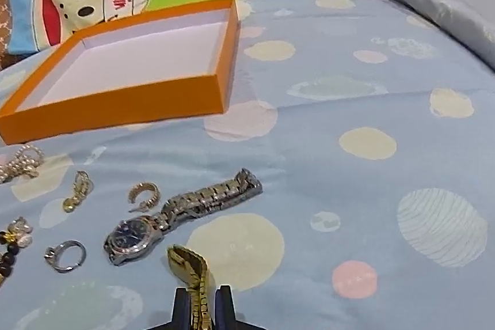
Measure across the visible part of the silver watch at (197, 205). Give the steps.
Actual span ≈ 8.6 cm
Edges: (105, 252), (255, 177)
Span in pixels = √((255 − 105)² + (252 − 177)²) = 168 px
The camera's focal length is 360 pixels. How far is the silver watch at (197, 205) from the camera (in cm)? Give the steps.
Distance from the camera = focal length × actual span ÷ span in pixels = 360 × 8.6 ÷ 168 = 18.4 cm
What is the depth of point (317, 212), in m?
0.17
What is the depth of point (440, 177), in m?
0.16
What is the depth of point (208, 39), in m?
0.34
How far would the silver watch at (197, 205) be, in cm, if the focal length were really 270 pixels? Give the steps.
Distance from the camera = focal length × actual span ÷ span in pixels = 270 × 8.6 ÷ 168 = 13.8 cm
